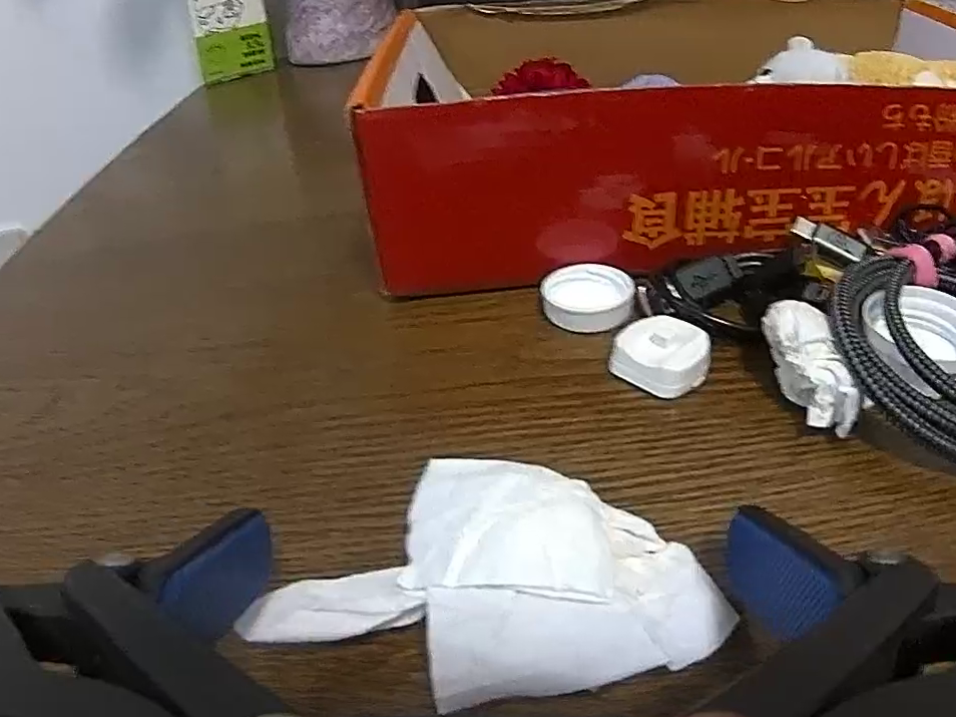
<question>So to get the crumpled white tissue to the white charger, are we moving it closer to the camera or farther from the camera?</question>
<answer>Farther.</answer>
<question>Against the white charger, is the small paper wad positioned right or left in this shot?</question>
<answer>Right.</answer>
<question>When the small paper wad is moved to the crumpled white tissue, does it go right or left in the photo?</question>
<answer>Left.</answer>
